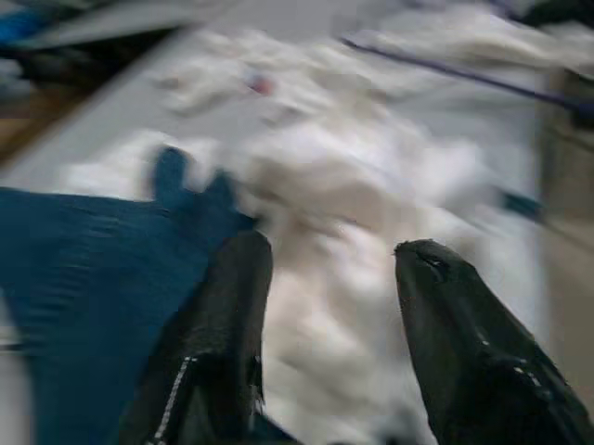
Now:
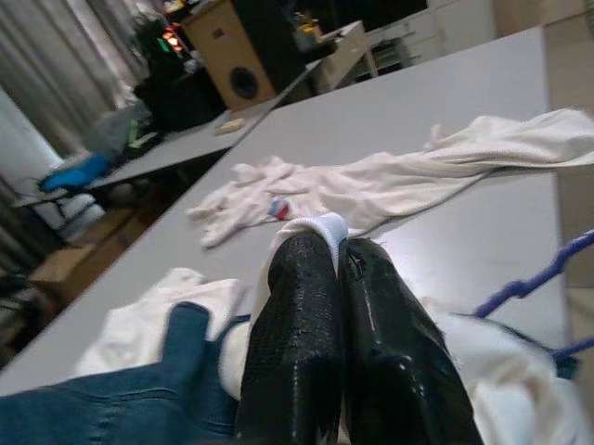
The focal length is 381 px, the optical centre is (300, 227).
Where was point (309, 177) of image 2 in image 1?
[296, 54]
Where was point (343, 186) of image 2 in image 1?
[337, 63]
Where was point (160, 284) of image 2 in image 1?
[128, 142]
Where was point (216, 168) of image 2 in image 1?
[184, 39]
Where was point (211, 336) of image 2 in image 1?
[197, 187]
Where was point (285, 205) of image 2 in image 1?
[269, 79]
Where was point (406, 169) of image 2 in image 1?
[405, 52]
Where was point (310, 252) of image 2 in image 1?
on the gripper
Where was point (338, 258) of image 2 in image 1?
on the gripper
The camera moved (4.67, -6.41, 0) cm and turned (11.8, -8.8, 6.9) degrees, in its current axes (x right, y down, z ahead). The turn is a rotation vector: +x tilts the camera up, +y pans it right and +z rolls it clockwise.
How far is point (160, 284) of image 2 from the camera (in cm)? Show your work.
Match in image 1: (128, 142)
Lens distortion: small
Corrected for the turn = (128, 142) rotated by (-11.8, 8.8, -6.9) degrees = (193, 240)
Disparity in y = 240 − 284 = -44 px
Pixels from centre = 240 − 227 = 13 px
Depth = (focal length × move down − pixels from centre × move ahead) ÷ disparity = (381 × (-6.41) − 13 × 0) ÷ (-44) = (-2442.21 − 0) ÷ (-44) = -2442.21 ÷ (-44) = 55.5 cm
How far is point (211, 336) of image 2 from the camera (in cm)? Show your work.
Match in image 1: (197, 187)
Lens distortion: small
Corrected for the turn = (197, 187) rotated by (-11.8, 8.8, -6.9) degrees = (258, 275)
Disparity in y = 275 − 336 = -61 px
Pixels from centre = 275 − 227 = 48 px
Depth = (focal length × move down − pixels from centre × move ahead) ÷ disparity = (381 × (-6.41) − 48 × 0) ÷ (-61) = (-2442.21 − 0) ÷ (-61) = -2442.21 ÷ (-61) = 40.0 cm
